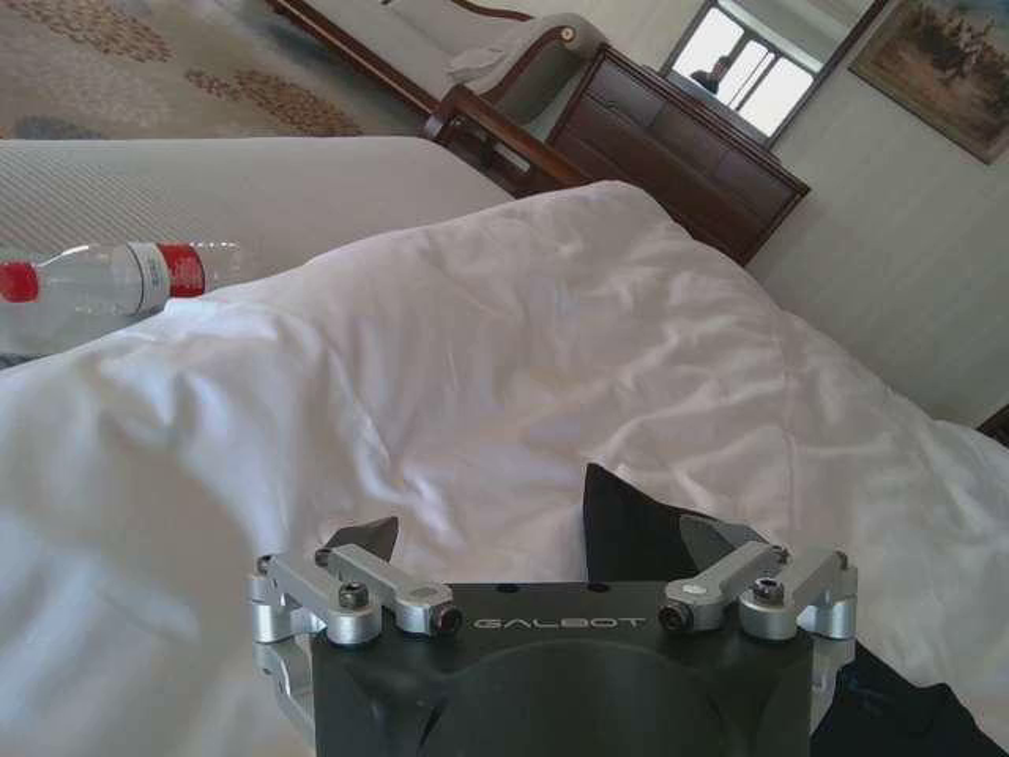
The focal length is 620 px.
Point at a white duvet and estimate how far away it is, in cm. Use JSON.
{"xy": [432, 377], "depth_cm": 42.0}
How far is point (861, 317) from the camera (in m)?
3.292
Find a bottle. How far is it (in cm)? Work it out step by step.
Pixel: (96, 279)
Edges: (125, 245), (125, 314)
Apparent size = 314 − 245 = 69 px
True size ≈ 6.1 cm
Depth = focal length × true size ÷ apparent size = 620 × 6.1 ÷ 69 = 54.8 cm
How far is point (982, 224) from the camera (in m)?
2.984
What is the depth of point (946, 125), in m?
2.894
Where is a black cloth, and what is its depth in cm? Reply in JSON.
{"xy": [880, 716], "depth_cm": 44.3}
